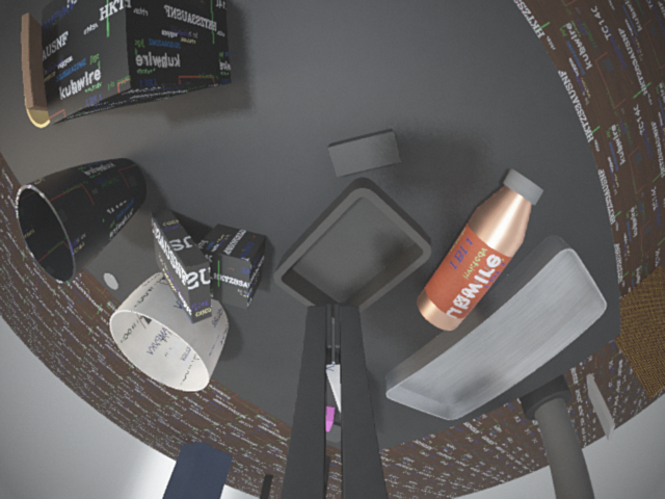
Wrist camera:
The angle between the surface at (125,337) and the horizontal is 89 degrees.
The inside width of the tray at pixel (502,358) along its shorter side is 13.6 centimeters.
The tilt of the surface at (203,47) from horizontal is 90 degrees.
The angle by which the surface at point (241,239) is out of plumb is 0 degrees.
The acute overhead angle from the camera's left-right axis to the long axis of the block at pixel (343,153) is 16 degrees.
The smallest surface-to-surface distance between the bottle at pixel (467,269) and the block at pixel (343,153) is 6.9 centimeters.
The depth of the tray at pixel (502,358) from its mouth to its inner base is 2.5 centimeters.
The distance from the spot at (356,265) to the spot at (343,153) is 10.1 centimeters.
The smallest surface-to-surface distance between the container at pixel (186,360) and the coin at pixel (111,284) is 4.8 centimeters.
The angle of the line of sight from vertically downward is 31 degrees.
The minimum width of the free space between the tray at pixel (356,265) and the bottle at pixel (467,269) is 1.7 centimeters.
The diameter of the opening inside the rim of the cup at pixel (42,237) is 7.9 centimeters.
